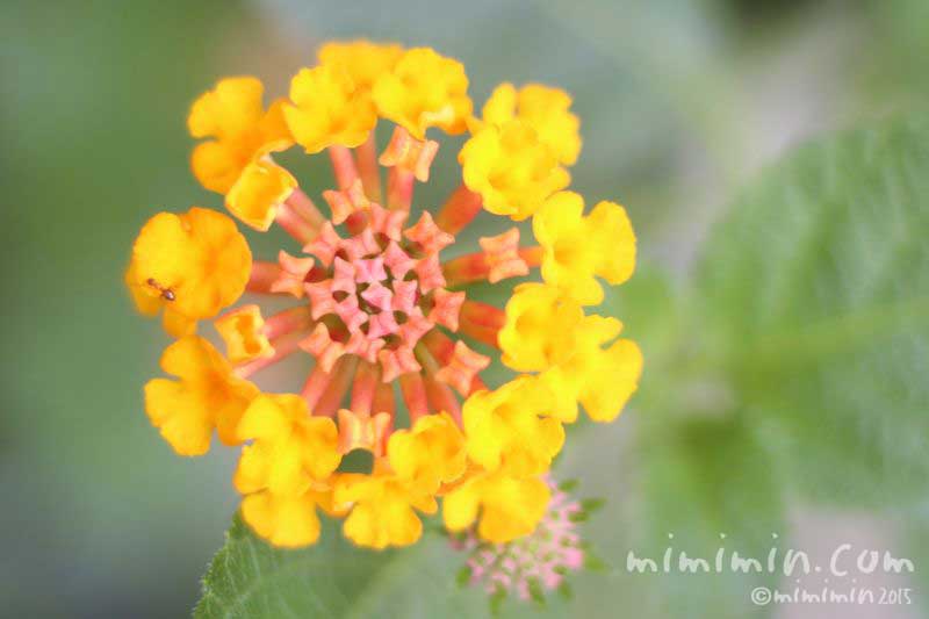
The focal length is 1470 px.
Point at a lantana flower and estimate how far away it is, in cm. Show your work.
Position in the image: (387, 302)
Opposite edges: (321, 51), (449, 528)
Apparent size = √((449 - 321)² + (528 - 51)²) = 494 px
Physical size ≈ 3.1 cm
Distance = focal length × physical size / apparent size = 1470 × 3.1 / 494 = 9.2 cm
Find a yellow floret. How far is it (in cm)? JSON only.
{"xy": [188, 267], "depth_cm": 9.3}
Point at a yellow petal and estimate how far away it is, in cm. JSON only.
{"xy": [282, 518], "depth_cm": 9.2}
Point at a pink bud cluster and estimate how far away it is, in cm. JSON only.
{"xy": [528, 554], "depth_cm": 10.3}
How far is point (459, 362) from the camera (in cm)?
9.2
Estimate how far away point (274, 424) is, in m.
0.089
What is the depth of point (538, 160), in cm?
9.5
